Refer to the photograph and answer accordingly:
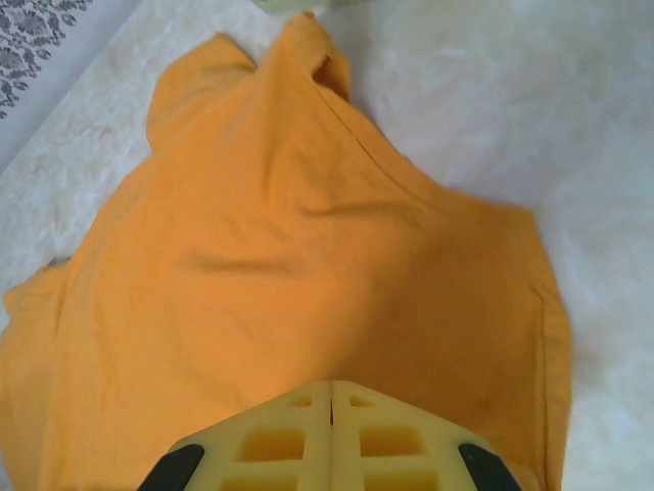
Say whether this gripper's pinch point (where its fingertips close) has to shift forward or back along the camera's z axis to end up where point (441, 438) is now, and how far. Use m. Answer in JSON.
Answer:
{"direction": "back", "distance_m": 0.028}

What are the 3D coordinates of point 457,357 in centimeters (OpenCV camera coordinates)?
(7.9, 6.5, 24.4)

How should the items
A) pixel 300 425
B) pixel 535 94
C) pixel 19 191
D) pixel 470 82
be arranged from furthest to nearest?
pixel 19 191
pixel 470 82
pixel 535 94
pixel 300 425

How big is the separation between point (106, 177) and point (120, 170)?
2.6cm

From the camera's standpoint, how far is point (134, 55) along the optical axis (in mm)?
466

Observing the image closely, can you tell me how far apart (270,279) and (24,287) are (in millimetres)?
384

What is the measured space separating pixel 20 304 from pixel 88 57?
326 millimetres

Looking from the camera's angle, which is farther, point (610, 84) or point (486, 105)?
point (486, 105)

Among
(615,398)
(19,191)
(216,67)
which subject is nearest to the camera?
(615,398)

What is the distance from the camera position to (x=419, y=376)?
0.254 m

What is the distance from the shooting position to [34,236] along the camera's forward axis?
540 mm

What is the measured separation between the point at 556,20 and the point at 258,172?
0.219 metres

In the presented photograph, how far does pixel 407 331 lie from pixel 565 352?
90 millimetres

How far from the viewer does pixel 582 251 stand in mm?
220

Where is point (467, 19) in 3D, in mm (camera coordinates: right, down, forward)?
(94, -155, 268)

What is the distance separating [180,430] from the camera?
34.6cm

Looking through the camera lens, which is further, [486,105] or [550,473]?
[486,105]

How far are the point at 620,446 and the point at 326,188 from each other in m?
0.226

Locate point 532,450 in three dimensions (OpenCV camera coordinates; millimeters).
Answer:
(111, 109, 215)

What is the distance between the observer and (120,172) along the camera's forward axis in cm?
45.3

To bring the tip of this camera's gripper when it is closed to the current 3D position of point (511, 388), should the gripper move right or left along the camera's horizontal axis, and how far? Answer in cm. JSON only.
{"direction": "right", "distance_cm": 10.4}

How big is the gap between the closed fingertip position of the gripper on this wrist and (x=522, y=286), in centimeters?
17.7

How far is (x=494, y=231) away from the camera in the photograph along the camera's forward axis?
0.794ft

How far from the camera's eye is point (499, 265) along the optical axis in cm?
23.8

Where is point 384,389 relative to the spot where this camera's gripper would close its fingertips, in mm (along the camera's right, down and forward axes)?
(37, 56, 171)

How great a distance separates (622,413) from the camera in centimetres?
20.3

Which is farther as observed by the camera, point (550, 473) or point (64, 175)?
point (64, 175)
